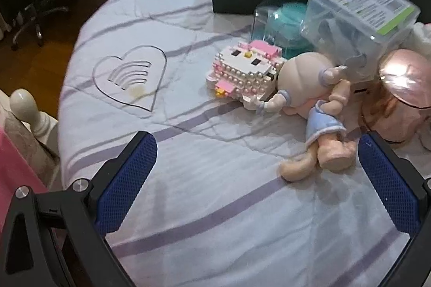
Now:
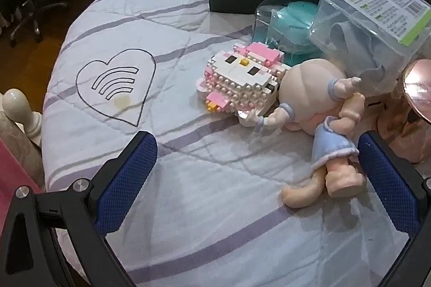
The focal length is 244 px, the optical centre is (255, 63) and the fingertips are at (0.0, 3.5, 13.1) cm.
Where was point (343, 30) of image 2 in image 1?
[330, 25]
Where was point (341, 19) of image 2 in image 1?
[328, 17]
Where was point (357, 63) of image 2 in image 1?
[343, 53]
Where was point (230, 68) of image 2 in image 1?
[235, 60]
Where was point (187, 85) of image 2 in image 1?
[195, 76]
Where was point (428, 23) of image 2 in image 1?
[407, 17]
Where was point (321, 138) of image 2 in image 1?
[313, 118]
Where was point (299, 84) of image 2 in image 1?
[294, 73]
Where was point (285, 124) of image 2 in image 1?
[283, 108]
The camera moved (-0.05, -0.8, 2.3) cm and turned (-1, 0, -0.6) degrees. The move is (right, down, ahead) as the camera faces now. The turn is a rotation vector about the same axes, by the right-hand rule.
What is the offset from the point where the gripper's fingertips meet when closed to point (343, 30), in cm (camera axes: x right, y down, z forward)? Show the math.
Same point in image 1: (330, 25)
Lens distortion: too large to triangulate
Depth by eye ≈ 12.1 cm
Right of the camera ≈ 4.6 cm
Down from the camera ≈ -1.7 cm
Offset = (right, down, depth) − fingertips = (4.6, -1.7, 12.1) − (0.0, 3.5, 13.1) = (4.6, -5.2, -1.0) cm
Between the fingers? no
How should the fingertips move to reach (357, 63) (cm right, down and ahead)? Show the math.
Same point in image 1: (343, 53)
Lens distortion: too large to triangulate
Depth by eye ≈ 11.9 cm
Right of the camera ≈ 5.3 cm
Down from the camera ≈ 0.0 cm
Offset = (right, down, depth) − fingertips = (5.3, 0.0, 11.9) − (0.0, 3.5, 13.1) = (5.3, -3.5, -1.2) cm
Between the fingers? no
